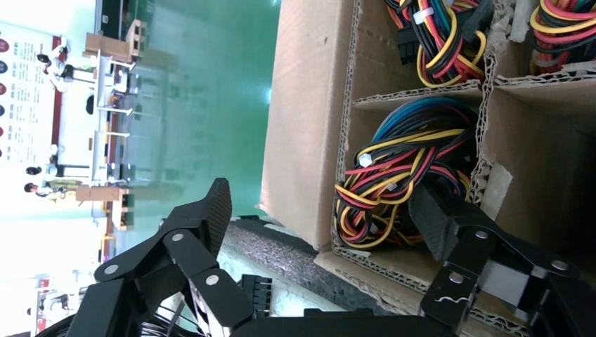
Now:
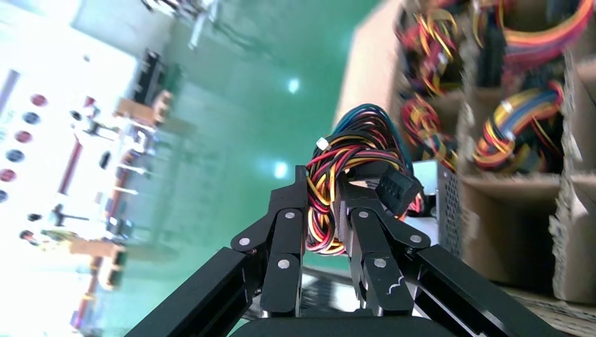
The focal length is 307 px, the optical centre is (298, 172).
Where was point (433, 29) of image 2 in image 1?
out of view
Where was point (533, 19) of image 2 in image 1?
out of view
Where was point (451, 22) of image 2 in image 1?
out of view
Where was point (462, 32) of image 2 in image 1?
out of view
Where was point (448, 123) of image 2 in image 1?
out of view
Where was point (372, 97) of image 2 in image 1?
out of view
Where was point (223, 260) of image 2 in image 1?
on the gripper
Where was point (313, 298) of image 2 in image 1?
hidden
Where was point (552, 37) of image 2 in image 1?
out of view
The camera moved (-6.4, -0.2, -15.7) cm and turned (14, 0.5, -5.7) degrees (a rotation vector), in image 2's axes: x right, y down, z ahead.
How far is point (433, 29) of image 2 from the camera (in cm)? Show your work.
In image 1: out of view, so can't triangulate
Depth by eye ≈ 32.8 cm
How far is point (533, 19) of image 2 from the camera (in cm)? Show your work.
In image 1: out of view, so can't triangulate
Depth by eye ≈ 28.5 cm
